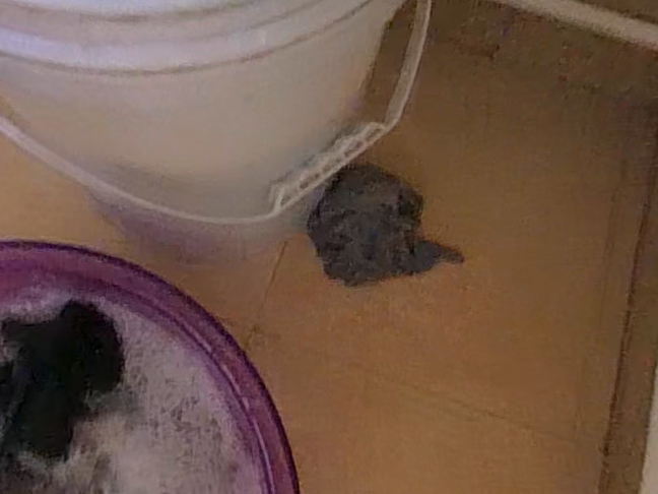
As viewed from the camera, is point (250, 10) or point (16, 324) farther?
point (16, 324)

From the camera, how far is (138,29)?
0.236 m

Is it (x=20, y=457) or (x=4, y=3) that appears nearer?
(x=4, y=3)

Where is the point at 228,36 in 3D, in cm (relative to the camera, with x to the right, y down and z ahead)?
(-4.1, -8.6, 24.9)

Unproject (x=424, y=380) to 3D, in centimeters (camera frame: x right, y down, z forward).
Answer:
(8.5, 11.8, 53.7)

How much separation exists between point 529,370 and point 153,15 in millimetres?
446

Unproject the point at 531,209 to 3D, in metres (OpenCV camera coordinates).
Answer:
(0.201, -0.037, 0.601)

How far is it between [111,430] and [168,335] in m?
0.072

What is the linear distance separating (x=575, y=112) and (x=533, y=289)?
0.579 ft

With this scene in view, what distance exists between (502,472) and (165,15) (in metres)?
0.443

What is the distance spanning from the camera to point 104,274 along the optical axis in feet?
1.325

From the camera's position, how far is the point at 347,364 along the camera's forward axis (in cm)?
54.2

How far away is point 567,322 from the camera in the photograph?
22.20 inches

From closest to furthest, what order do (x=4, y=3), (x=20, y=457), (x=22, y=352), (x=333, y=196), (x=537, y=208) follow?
(x=4, y=3) → (x=20, y=457) → (x=22, y=352) → (x=333, y=196) → (x=537, y=208)

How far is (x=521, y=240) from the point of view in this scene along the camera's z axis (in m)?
0.591

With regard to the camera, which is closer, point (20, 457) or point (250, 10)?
point (250, 10)

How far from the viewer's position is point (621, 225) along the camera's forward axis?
58.1cm

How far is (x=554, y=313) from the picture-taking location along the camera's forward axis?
0.566 meters

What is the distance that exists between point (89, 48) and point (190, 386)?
0.256 meters

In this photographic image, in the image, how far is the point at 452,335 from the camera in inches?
21.69

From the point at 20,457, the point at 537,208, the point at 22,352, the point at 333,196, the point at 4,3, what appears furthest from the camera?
the point at 537,208

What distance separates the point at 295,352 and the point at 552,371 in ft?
0.759

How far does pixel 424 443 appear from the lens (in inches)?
20.25
